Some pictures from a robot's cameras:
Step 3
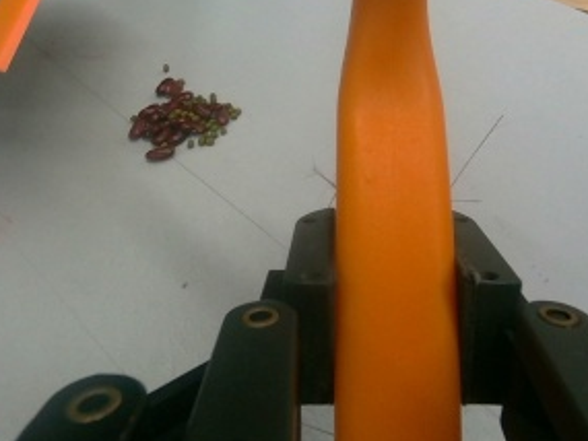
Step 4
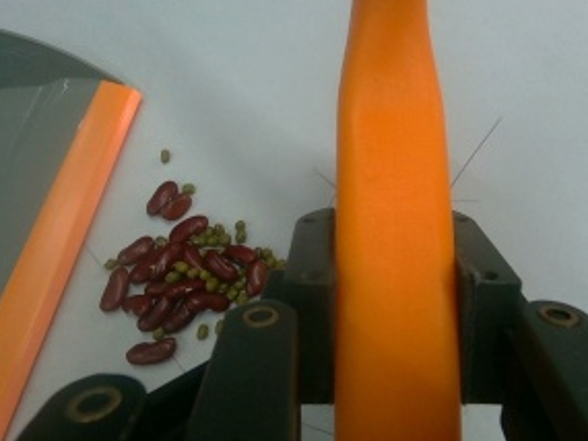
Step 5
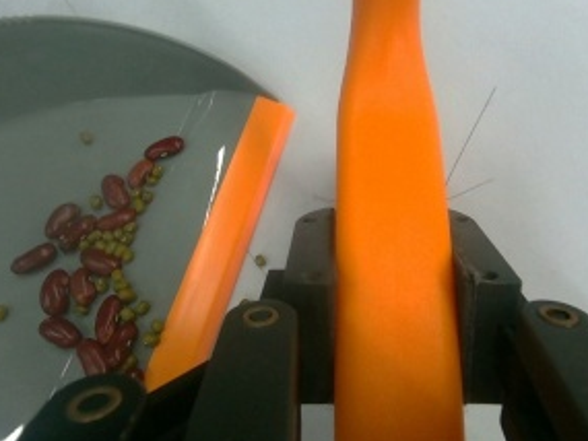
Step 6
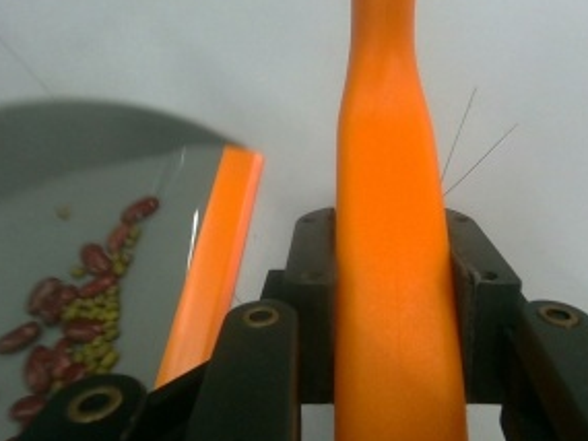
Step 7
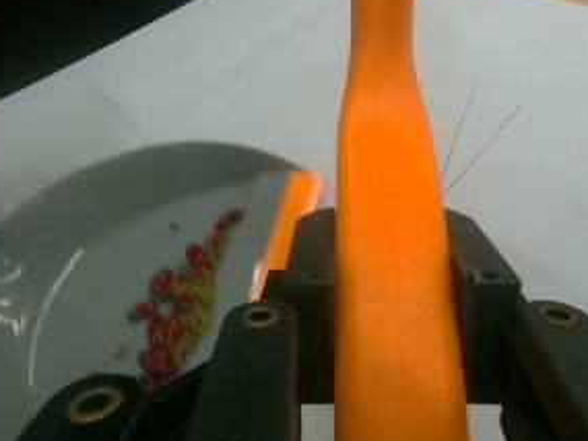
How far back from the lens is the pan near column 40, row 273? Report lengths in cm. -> I'd estimate 25.9 cm.
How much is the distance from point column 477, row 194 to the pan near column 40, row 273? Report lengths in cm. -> approx 23.9 cm
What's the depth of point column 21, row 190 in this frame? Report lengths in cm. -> Point column 21, row 190 sits about 32.3 cm away.
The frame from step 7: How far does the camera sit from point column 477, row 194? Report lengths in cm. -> The depth is 22.4 cm.
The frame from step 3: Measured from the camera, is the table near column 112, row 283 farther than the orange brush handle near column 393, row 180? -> yes
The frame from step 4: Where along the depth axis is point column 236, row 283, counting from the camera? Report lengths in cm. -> The camera is 16.9 cm from point column 236, row 283.
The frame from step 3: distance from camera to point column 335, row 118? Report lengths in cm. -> Looks like 28.1 cm.
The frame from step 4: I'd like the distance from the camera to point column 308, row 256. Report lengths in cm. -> Close to 8.6 cm.
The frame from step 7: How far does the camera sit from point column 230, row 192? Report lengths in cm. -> 27.3 cm or so.
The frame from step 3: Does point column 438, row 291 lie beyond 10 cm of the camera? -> no
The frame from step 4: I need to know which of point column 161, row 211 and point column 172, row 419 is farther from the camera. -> I'd go with point column 161, row 211.
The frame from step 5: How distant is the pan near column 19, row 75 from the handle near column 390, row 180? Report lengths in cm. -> I get 17.1 cm.
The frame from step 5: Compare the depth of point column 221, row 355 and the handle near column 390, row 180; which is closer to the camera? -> Going with point column 221, row 355.
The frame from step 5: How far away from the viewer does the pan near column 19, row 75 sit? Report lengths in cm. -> About 19.1 cm from the camera.
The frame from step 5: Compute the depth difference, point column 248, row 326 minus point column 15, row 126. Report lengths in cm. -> Roughly -13.2 cm.
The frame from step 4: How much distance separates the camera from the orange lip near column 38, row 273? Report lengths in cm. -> Roughly 17.5 cm from the viewpoint.
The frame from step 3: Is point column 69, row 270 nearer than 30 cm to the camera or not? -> yes
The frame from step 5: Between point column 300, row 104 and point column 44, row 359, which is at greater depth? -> point column 300, row 104
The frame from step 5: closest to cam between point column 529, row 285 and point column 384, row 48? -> Point column 384, row 48 is the nearer one.
